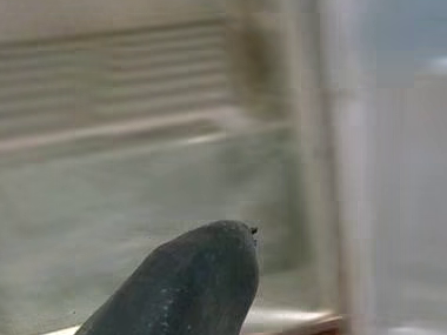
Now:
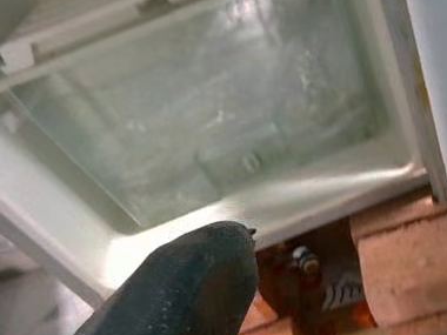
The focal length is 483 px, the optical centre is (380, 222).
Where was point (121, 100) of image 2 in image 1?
[31, 216]
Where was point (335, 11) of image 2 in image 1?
[276, 167]
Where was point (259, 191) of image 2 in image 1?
hidden
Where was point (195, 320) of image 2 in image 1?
on the gripper
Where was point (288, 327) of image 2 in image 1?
out of view
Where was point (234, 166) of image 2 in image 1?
hidden
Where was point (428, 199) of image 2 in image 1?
out of view
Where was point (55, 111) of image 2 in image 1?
out of view
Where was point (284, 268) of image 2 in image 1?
out of view
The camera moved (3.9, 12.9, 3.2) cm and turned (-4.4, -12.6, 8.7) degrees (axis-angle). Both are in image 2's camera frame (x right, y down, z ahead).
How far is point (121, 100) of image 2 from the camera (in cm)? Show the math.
Same point in image 1: (31, 216)
Lens distortion: small
Without the rotation = (31, 216) rotated by (4.4, 12.6, -8.7) degrees = (172, 221)
Parallax in y = 221 - 100 = 121 px
Pixels from centre = 221 - 222 = -1 px
Depth = (focal length × move down - pixels from centre × move ahead) / parallax = (483 × 12.9 - (-1) × 3.2) / 121 = (6230.7 - (-3.2)) / 121 = 6233.9 / 121 = 51.5 cm
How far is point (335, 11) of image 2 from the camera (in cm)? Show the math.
Same point in image 1: (276, 167)
Lens distortion: small
Without the rotation = (276, 167) rotated by (4.4, 12.6, -8.7) degrees = (373, 139)
Parallax in y = 139 - 11 = 128 px
Pixels from centre = 139 - 222 = -83 px
Depth = (focal length × move down - pixels from centre × move ahead) / parallax = (483 × 12.9 - (-83) × 3.2) / 128 = (6230.7 - (-265.6)) / 128 = 6496.3 / 128 = 50.8 cm
